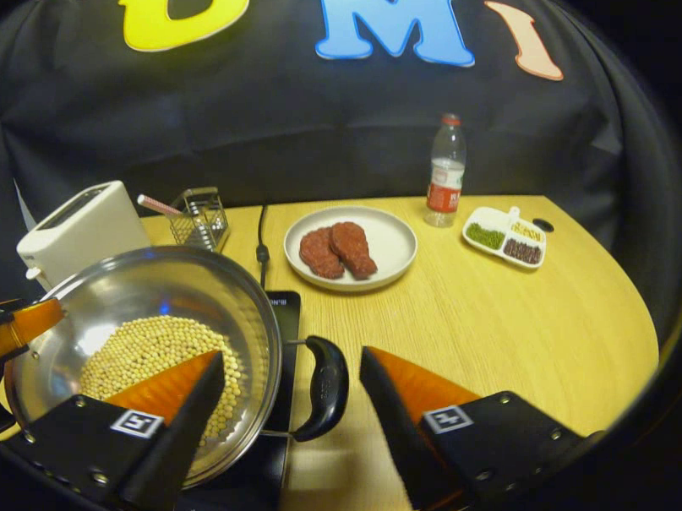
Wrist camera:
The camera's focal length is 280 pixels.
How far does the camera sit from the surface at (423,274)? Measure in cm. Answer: 38.2 cm
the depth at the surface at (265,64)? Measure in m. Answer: 0.366 m
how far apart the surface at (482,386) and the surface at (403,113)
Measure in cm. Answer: 52.7 cm
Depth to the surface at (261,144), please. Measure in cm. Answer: 47.3 cm
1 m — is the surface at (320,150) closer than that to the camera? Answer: yes
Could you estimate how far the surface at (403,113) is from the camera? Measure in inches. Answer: 18.2 in
